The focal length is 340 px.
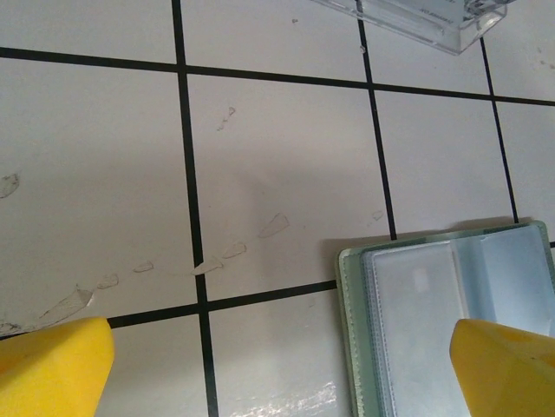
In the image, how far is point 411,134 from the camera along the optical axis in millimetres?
191

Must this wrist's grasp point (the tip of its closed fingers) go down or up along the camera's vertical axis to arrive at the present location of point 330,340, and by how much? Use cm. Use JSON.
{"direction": "down", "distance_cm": 2.4}

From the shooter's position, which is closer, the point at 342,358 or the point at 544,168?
the point at 342,358

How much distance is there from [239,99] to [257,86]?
0.01 metres

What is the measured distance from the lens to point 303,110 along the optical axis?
0.17 metres

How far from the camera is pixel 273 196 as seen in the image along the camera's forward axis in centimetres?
15.4

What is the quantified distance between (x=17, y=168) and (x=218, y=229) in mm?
74

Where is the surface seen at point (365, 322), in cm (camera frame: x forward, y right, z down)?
(15.2, 4.0, 5.0)

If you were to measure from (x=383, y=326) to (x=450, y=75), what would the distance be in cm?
15.9

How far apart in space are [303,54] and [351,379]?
6.06 inches

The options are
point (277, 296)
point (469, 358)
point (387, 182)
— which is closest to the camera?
point (469, 358)

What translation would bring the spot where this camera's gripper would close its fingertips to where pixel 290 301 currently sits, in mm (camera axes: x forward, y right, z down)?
(56, 5, 6)

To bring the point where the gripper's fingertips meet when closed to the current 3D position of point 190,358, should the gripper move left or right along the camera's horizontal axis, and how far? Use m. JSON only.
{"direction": "left", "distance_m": 0.034}

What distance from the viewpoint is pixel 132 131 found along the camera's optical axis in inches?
5.30

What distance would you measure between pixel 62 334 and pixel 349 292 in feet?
0.36

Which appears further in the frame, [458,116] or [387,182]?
[458,116]

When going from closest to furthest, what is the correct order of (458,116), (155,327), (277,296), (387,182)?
(155,327)
(277,296)
(387,182)
(458,116)

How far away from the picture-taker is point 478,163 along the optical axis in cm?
20.8

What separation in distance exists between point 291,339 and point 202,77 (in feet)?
0.39

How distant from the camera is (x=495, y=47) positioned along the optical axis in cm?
23.2

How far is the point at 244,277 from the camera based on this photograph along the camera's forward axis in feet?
0.47

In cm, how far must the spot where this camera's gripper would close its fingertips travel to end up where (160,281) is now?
5.9

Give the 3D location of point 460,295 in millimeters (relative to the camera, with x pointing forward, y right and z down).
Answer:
(172, 93, 43)

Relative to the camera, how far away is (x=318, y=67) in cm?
17.3

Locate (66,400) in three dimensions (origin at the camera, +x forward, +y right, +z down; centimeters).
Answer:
(7.6, -4.7, 4.2)

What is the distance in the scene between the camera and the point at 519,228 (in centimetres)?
19.6

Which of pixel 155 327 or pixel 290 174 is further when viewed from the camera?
pixel 290 174
